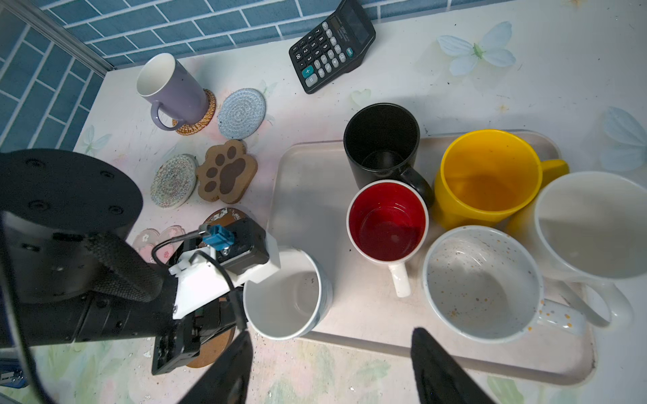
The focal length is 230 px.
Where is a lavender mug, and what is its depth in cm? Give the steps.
Position in the image: (167, 86)
Edge pixels: (150, 102), (194, 79)
Size in the image = √((194 − 150)² + (102 − 79)²) = 50 px
Real size ≈ 8.6 cm
Distance = focal length × real size ÷ size in the image = 230 × 8.6 ÷ 50 = 39.6 cm
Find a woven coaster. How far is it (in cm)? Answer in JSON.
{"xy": [187, 129], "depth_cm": 47.7}
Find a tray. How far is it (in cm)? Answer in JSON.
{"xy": [371, 320], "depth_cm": 29.0}
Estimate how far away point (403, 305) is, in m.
0.286
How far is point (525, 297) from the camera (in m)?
0.199
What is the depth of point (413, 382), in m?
0.263
